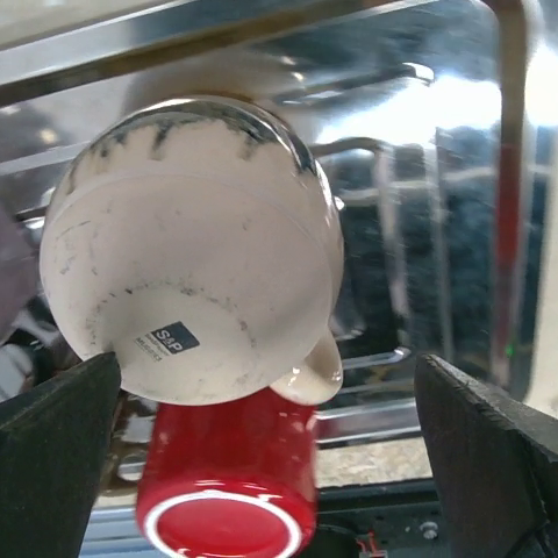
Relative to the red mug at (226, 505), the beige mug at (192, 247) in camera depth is closer.
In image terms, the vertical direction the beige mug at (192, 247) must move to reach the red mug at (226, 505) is down.
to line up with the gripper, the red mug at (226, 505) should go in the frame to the right.
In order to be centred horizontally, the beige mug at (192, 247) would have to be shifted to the right.
